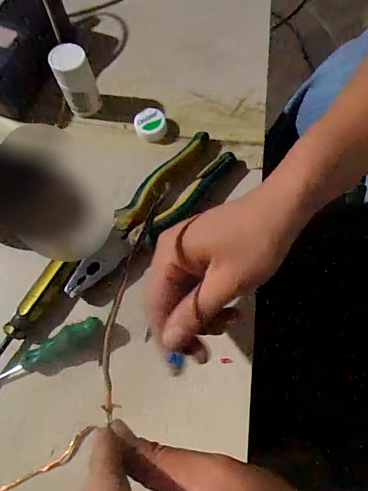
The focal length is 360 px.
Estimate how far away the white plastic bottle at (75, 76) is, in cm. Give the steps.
Edge pixels: (61, 44), (92, 116)
Real size parallel to the image plane: about 7.8 cm
Size in pixels = sqrt((92 - 61)^2 + (116 - 44)^2) = 78 px
Depth = focal length * real size / size in pixels = 360 * 7.8 / 78 = 36.0 cm
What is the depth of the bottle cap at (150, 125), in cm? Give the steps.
Edge pixels: (150, 107), (150, 143)
Real size parallel to the image plane: about 3.6 cm
Size in pixels = 143 - 107 = 36 px
Depth = focal length * real size / size in pixels = 360 * 3.6 / 36 = 36.0 cm
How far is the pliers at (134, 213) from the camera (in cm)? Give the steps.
Edge pixels: (75, 297), (220, 153)
Real size parallel to the image plane: about 18.8 cm
Size in pixels = sqrt((220 - 75)^2 + (297 - 153)^2) = 204 px
Depth = focal length * real size / size in pixels = 360 * 18.8 / 204 = 33.2 cm
